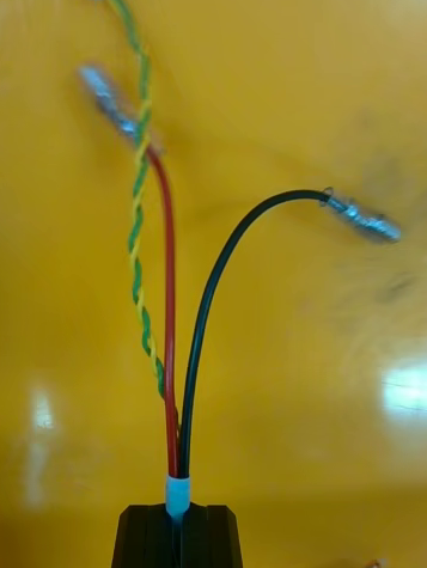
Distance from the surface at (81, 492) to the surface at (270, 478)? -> Roughly 5.9cm.
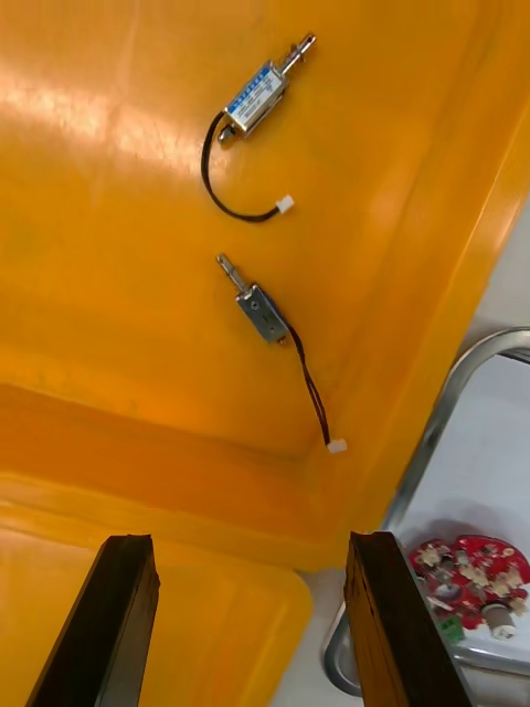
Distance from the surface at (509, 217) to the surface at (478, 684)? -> Roughly 32.3cm.
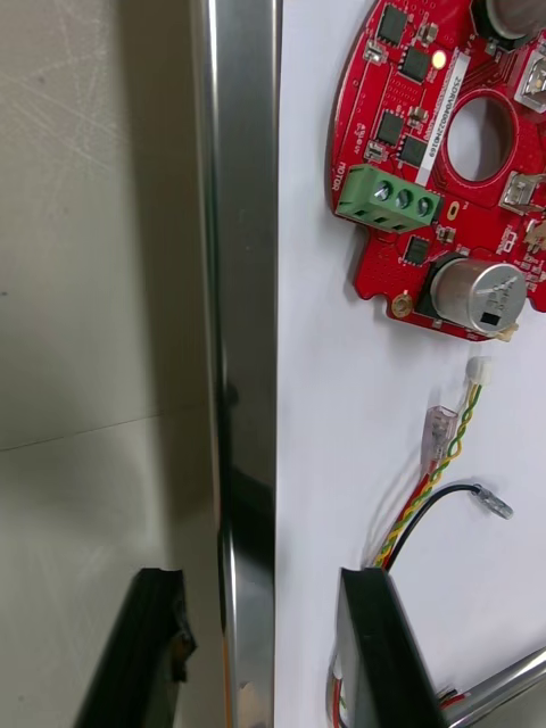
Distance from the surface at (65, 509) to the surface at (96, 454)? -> Roughly 1.4cm.
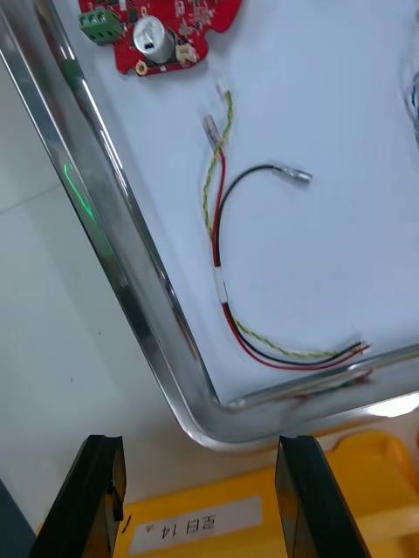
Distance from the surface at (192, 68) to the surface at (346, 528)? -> Roughly 20.3cm.
